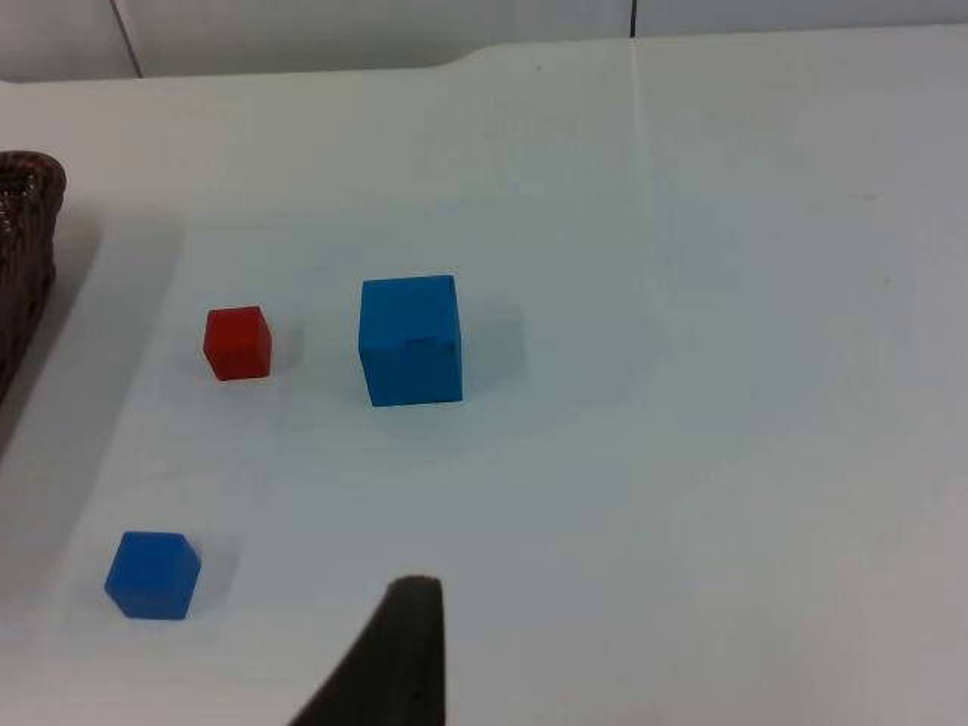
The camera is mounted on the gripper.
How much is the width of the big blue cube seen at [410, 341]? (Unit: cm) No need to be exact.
5 cm, roughly.

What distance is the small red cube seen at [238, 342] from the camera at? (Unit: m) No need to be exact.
Roughly 0.50 m from the viewpoint.

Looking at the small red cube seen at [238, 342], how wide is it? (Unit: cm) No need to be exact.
The small red cube seen at [238, 342]: about 4 cm.

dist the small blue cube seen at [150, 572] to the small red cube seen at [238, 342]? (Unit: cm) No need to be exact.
They're about 14 cm apart.

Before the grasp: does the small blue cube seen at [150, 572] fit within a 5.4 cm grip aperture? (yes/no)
yes

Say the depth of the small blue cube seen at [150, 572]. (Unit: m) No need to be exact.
The depth is 0.41 m.

